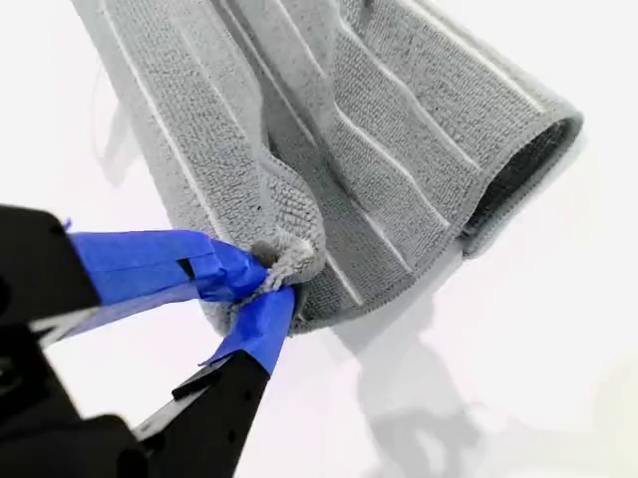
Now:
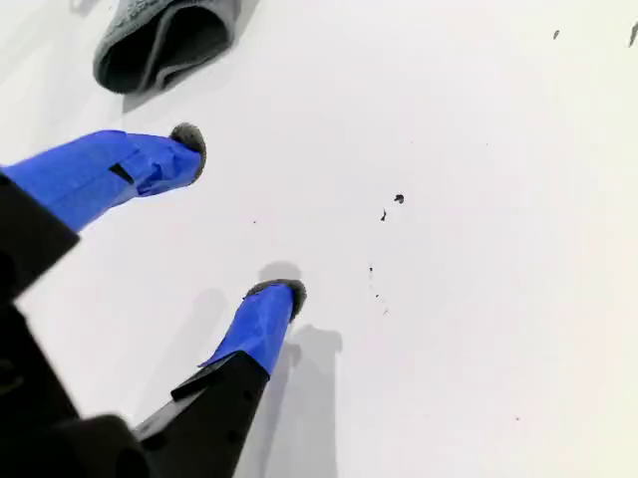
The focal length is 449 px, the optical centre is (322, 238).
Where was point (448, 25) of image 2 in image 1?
out of view
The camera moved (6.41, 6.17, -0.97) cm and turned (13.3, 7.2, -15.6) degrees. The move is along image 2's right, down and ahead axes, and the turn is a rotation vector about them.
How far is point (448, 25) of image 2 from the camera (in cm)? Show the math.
In image 1: out of view, so can't triangulate
Depth ≈ 17.1 cm
